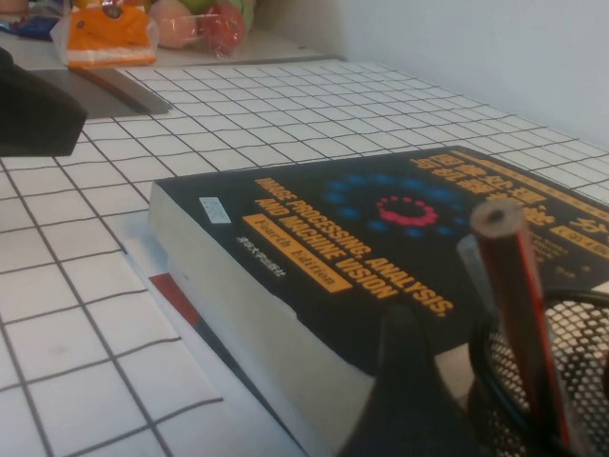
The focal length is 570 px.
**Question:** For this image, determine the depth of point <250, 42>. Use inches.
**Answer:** 41.8 inches

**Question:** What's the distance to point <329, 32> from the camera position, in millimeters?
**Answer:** 1064 millimeters

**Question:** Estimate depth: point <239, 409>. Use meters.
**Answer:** 0.251 meters

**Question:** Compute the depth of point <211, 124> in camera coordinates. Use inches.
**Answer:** 23.3 inches

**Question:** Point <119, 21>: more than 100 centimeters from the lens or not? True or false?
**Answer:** false

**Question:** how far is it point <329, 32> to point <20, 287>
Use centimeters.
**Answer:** 88.0 centimeters

